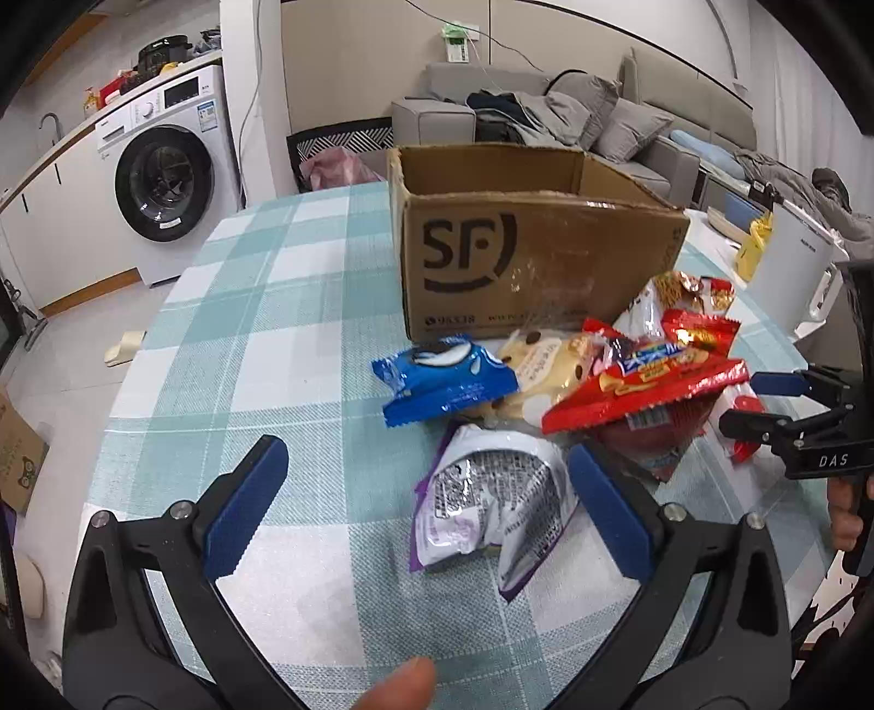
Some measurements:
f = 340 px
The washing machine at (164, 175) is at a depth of 117.0 centimeters.
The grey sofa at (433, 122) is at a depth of 111.3 centimeters.
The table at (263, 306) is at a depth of 34.5 centimeters.
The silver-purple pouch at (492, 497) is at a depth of 14.6 centimeters.
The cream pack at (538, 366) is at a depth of 22.2 centimeters.
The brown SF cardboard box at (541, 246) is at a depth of 22.3 centimeters.
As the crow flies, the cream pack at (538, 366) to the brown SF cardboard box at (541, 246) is 8.5 centimeters.
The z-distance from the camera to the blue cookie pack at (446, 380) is 20.0 centimeters.
